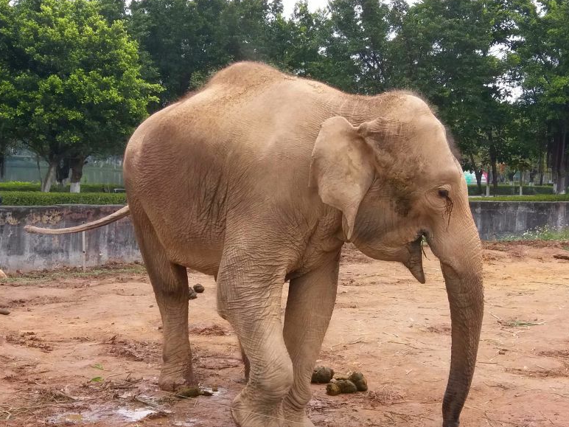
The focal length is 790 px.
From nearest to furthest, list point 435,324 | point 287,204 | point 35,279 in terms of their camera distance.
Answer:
point 287,204 < point 435,324 < point 35,279

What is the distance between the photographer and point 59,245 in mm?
13232

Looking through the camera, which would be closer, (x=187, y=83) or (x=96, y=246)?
(x=96, y=246)

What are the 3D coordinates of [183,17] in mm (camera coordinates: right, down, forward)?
(-4328, -8380, 33970)

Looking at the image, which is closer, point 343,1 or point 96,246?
point 96,246

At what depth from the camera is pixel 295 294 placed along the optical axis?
480 cm

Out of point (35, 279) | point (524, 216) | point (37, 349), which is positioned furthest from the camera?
point (524, 216)

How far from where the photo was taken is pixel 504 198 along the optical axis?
2588 centimetres

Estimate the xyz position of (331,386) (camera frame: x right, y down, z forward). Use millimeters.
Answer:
(341, 1262, 5767)

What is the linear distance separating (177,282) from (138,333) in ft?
8.71

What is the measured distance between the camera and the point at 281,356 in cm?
429

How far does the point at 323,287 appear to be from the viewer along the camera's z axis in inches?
189

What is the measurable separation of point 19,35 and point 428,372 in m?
23.1

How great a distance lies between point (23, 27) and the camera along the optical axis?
25.9 m

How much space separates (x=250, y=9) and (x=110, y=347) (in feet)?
91.4

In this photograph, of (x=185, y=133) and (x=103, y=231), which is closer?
(x=185, y=133)

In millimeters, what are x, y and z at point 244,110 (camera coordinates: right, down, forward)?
(-236, -607, 4666)

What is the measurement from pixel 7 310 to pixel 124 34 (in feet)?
66.8

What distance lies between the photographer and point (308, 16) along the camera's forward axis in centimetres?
3305

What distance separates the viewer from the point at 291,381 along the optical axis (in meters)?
4.31

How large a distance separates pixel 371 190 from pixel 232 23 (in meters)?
30.0

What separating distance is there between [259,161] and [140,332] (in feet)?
14.4

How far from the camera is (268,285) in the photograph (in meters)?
4.38
